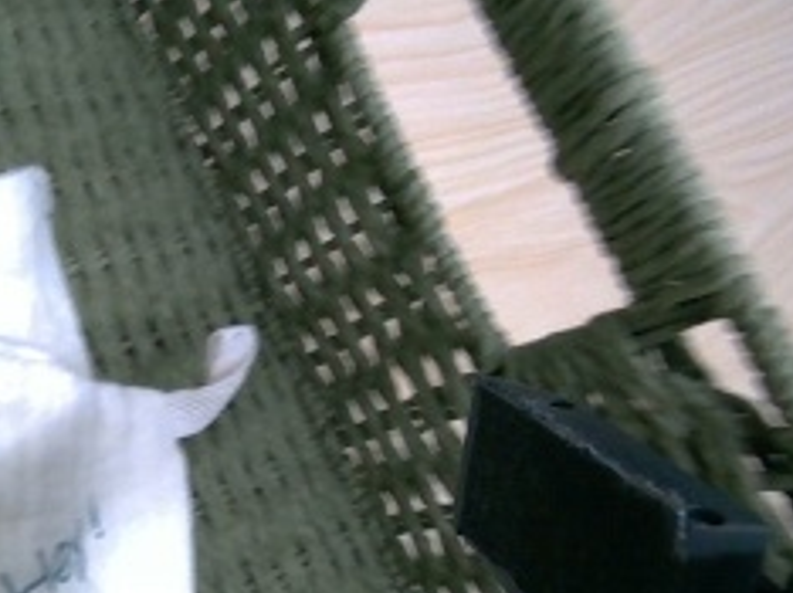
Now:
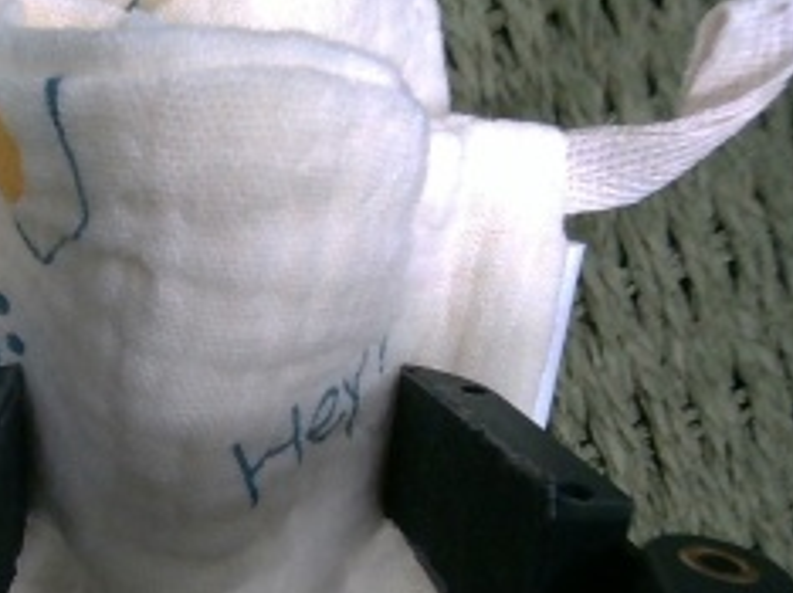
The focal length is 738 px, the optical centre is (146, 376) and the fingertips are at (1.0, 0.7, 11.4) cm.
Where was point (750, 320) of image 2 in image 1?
[297, 510]
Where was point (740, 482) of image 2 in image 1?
out of view
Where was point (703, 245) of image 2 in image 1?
[262, 468]
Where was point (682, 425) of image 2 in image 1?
[273, 579]
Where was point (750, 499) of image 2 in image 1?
out of view
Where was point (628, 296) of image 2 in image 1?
[227, 501]
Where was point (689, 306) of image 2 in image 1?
[262, 504]
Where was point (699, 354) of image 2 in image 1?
[274, 533]
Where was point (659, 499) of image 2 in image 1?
out of view
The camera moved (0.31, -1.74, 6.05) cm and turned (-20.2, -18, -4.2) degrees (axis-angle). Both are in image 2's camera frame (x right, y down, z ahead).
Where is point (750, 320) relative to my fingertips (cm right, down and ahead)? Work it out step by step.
Match in image 1: (297, 510)
Lens distortion: small
With the camera's turn undone = (297, 510) rotated by (20.2, 18, 4.2) degrees = (563, 267)
Disparity in x = 563 - 750 = -187 px
Pixels from centre = 563 - 146 = 417 px
Depth = (focal length · move right - pixels from centre · move ahead) / disparity = (738 · 0.31 - 417 · 6.05) / (-187) = (228.78 - 2522.85) / (-187) = -2294.07 / (-187) = 12.3 cm
Right of the camera = (x - centre x) · depth / focal length = (750 - 146) · 12.3 / 738 = 10.1 cm
Down from the camera = (y - centre y) · depth / focal length = (320 - 376) · 12.3 / 738 = -0.9 cm
Offset = (right, down, depth) - fingertips = (10.1, -0.9, 12.3) - (1.0, 0.7, 11.4) = (9.1, -1.6, 0.9) cm
Is that point where the fingertips would close? no
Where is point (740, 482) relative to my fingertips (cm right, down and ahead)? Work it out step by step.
Match in image 1: out of view, so can't triangulate
Estimated depth ≈ 12.2 cm
Right of the camera = (x - centre x) · depth / focal length = (740 - 146) · 12.2 / 738 = 9.8 cm
Down from the camera = (y - centre y) · depth / focal length = (482 - 376) · 12.2 / 738 = 1.8 cm
Offset = (right, down, depth) - fingertips = (9.8, 1.8, 12.2) - (1.0, 0.7, 11.4) = (8.8, 1.1, 0.8) cm
Is that point where the fingertips would close? no
